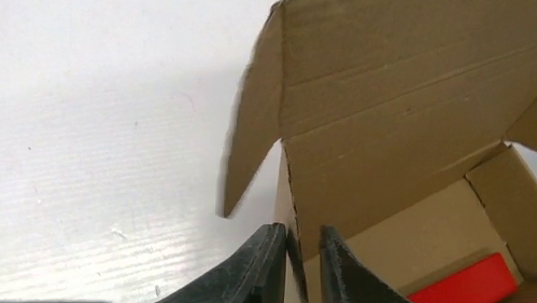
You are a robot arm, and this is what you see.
**Question:** What forward distance along the gripper's axis separates the fingertips from the red block @ x=466, y=284 (cm)? Number only.
**Answer:** 4.5

**Question:** How far back from the lens is the box @ x=418, y=106 (cm)? Number only.
**Answer:** 16.6

**Question:** What's the sideways correction so the jaws line up with the box @ x=418, y=106 (cm)?
**Answer:** 4.6 to the right

**Question:** right of the claw: the red block @ x=466, y=284? (yes/no)
**Answer:** Yes.

